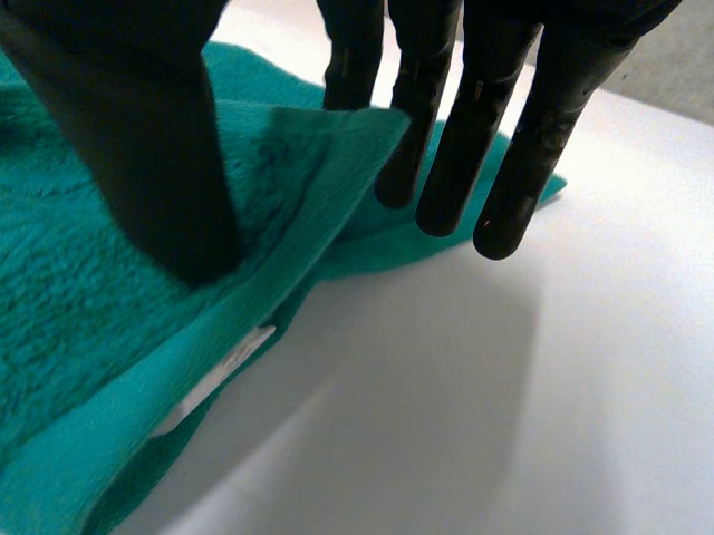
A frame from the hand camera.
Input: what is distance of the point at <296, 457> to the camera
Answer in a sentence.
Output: Seen from the camera, the point at <296, 457> lies at a depth of 12.5 cm.
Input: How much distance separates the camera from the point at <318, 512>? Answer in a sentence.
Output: From the viewpoint of this photo, the point at <318, 512> is 11.5 cm away.
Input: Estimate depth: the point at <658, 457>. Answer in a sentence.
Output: The camera is separated from the point at <658, 457> by 14.1 cm.
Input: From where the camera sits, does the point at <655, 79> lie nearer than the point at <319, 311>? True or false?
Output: False.
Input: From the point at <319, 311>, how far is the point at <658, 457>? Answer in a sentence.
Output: From the point at <319, 311> to the point at <658, 457> it is 12.2 cm.
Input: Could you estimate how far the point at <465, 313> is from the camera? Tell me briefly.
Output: The scene depth at the point at <465, 313> is 17.4 cm.
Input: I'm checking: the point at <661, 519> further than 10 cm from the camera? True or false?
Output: True.
